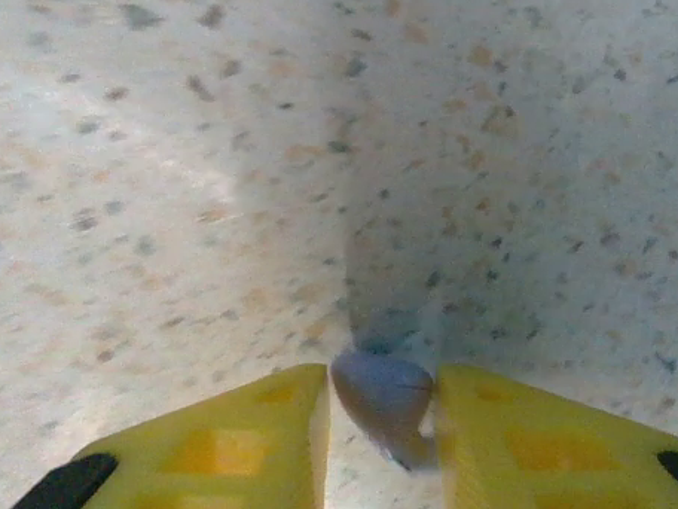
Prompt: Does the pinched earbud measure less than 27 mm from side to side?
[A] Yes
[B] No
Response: A

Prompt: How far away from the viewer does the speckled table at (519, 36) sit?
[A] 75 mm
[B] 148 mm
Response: A

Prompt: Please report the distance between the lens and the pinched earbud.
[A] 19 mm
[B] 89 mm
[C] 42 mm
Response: B

